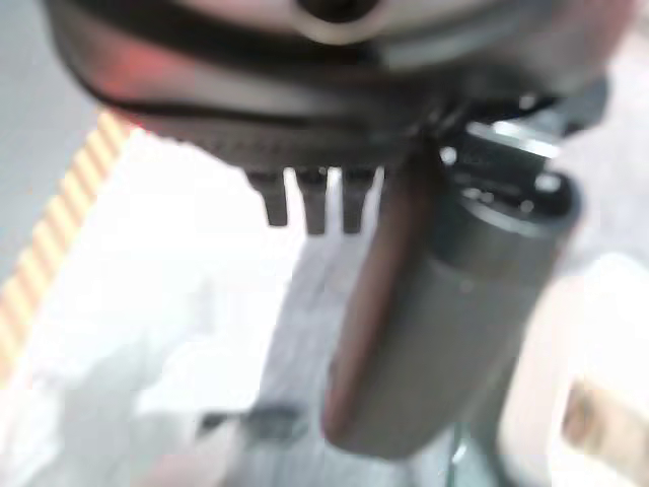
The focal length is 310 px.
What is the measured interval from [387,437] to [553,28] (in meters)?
0.095

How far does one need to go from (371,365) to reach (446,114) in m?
0.054

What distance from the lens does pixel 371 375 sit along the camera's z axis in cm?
7.4

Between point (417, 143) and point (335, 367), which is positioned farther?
point (335, 367)

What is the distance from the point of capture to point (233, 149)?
0.205 ft

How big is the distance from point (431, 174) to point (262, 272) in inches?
24.86

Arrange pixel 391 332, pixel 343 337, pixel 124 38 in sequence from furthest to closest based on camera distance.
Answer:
1. pixel 343 337
2. pixel 391 332
3. pixel 124 38

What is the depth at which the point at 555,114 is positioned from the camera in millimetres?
49

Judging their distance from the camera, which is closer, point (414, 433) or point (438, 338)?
point (438, 338)

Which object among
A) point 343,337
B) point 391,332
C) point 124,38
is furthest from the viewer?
point 343,337

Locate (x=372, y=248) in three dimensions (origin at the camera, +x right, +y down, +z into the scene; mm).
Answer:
(8, -2, 78)

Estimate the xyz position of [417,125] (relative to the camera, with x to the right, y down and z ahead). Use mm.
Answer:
(14, -23, 54)

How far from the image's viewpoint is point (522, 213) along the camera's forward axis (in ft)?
0.151

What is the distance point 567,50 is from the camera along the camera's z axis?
1.58 inches

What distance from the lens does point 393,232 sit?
0.063 meters

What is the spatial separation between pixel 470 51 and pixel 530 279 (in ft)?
0.113

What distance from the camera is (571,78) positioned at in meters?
0.045

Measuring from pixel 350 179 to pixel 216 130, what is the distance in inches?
1.90

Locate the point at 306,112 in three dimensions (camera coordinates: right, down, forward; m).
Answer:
(-0.005, -0.023, 0.050)

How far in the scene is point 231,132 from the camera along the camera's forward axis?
5.6cm

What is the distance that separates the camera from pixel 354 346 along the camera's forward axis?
0.078 m

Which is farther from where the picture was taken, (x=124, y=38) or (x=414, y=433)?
(x=414, y=433)

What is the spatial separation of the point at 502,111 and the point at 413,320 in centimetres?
3.9
